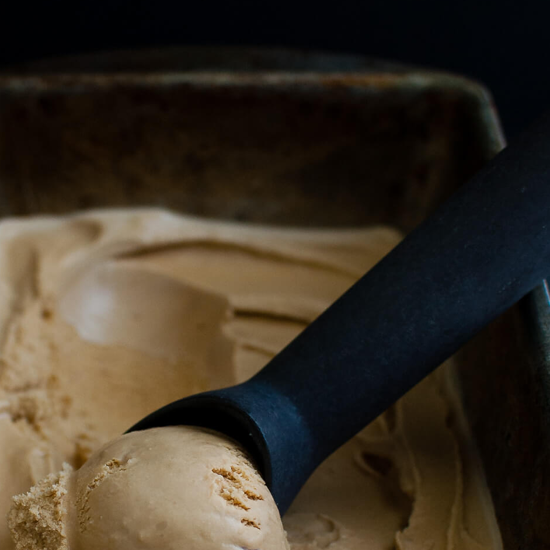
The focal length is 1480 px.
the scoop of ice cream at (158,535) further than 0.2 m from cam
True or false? True
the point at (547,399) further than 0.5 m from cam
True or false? False
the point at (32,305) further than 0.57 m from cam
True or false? False
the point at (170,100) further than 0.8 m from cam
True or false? False
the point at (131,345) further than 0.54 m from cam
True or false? False
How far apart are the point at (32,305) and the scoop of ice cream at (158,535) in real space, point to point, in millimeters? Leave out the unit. 111
